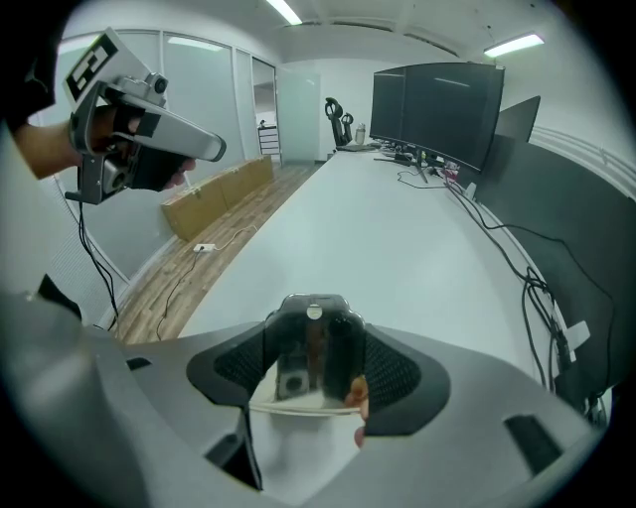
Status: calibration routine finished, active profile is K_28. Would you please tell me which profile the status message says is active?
The active profile is K_28.
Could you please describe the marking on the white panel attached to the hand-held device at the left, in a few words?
A black-and-white square marker pattern
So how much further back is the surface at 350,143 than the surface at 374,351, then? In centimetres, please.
approx. 124.4 cm
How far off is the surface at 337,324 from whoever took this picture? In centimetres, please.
approx. 9.2 cm
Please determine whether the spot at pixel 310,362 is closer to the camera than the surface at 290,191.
yes
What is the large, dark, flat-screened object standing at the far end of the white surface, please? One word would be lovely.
Monitor
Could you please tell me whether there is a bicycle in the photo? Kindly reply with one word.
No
